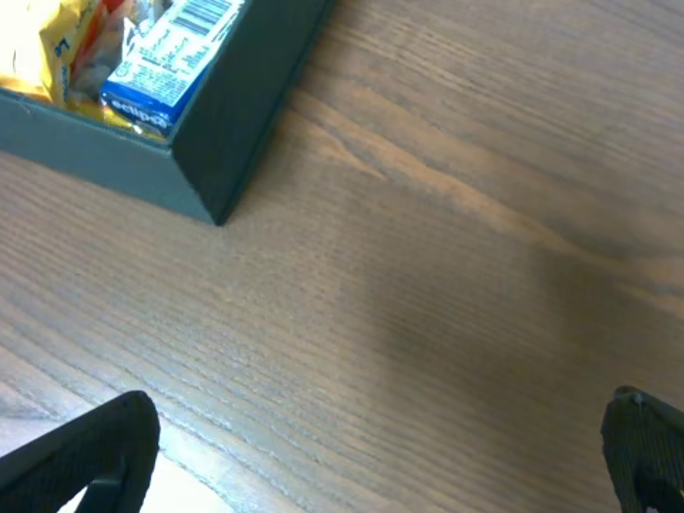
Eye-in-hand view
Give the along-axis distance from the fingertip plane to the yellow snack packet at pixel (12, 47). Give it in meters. Approximately 0.128 meters
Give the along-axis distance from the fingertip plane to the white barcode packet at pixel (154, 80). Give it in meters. Approximately 0.131 meters
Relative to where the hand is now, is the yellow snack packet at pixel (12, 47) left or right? Left
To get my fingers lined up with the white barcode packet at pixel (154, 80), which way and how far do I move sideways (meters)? Left by 0.093 meters
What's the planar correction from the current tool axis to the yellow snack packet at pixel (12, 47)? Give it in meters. Left by 0.147 meters, up by 0.070 meters
